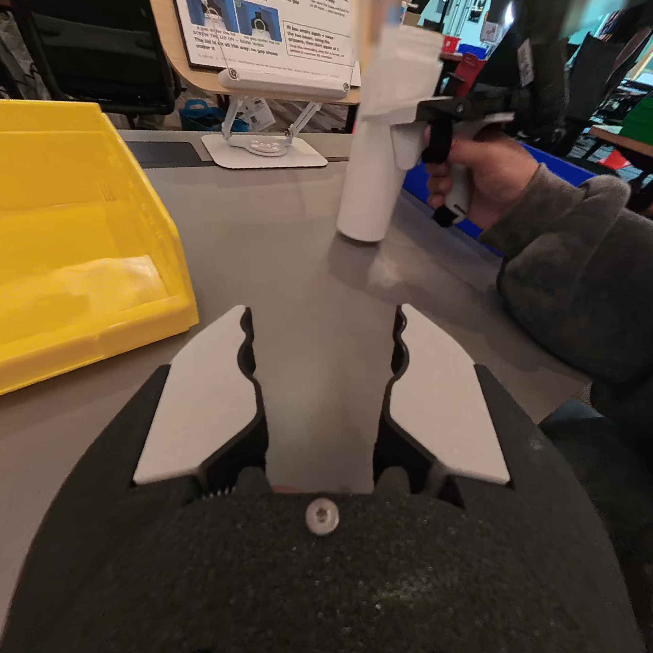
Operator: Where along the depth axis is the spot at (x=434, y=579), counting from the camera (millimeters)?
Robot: About 42 mm.
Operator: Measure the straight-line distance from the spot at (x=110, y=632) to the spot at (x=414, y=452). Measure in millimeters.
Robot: About 59 mm.
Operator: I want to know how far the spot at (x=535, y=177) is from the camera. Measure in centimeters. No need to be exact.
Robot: About 26 cm.
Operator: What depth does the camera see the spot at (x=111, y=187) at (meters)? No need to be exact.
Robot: About 0.35 m.
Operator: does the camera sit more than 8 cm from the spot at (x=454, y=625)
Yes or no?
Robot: No.
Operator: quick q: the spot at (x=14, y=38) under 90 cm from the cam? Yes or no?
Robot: No.
